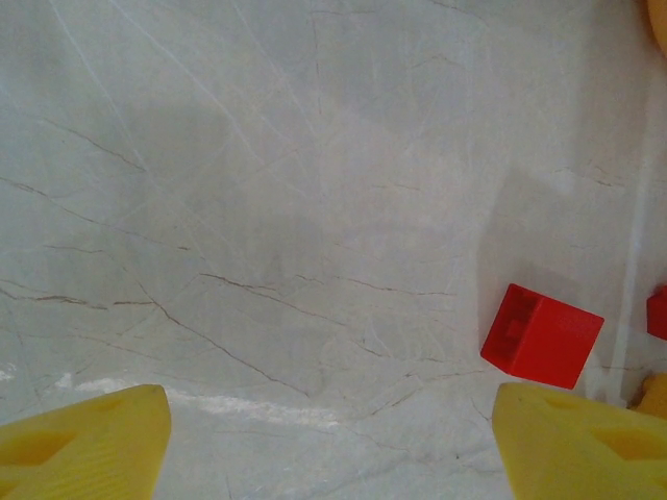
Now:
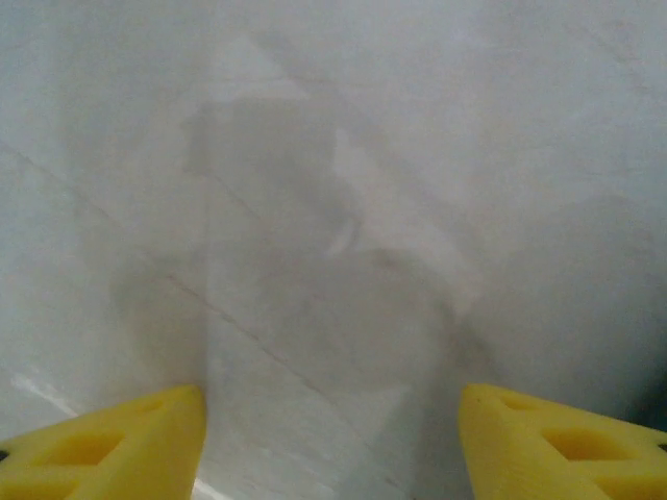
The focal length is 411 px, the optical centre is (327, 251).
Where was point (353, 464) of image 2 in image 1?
out of view
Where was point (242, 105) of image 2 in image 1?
out of view
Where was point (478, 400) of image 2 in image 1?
on the gripper
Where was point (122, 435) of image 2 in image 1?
on the gripper
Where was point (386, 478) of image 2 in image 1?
out of view
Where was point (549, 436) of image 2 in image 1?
on the gripper
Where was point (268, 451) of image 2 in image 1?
out of view
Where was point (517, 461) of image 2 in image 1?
on the gripper
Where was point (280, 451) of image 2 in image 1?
out of view
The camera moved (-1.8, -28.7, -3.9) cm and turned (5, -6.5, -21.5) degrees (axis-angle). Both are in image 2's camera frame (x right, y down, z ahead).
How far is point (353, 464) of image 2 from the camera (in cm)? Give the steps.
Match in image 1: out of view, so can't triangulate
Depth: about 10.3 cm
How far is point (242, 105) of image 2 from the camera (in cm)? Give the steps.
Match in image 1: out of view, so can't triangulate
Depth: about 8.0 cm
